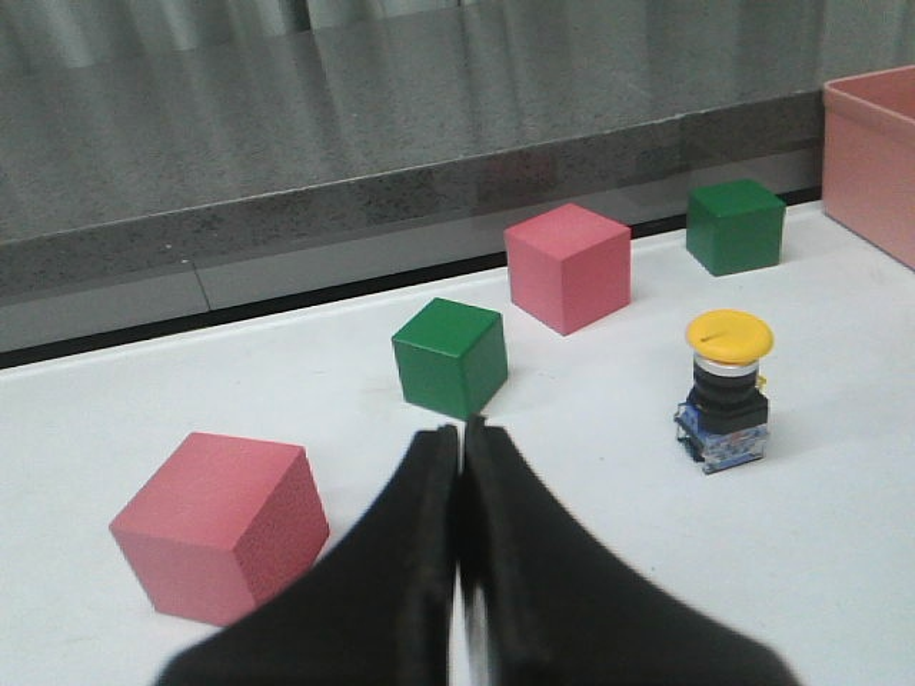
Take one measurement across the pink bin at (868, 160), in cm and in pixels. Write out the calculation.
Real span ≈ 12.1 cm
Edge pixels: (868, 75), (868, 239)
Span in pixels = 239 − 75 = 164 px
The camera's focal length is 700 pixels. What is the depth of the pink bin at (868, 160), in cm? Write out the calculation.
Distance = focal length × real span ÷ span in pixels = 700 × 12.1 ÷ 164 = 51.6 cm
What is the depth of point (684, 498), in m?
0.34
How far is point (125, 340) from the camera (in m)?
0.54
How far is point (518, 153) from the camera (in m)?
0.51
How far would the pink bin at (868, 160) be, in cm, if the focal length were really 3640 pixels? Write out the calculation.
Distance = focal length × real span ÷ span in pixels = 3640 × 12.1 ÷ 164 = 268.6 cm
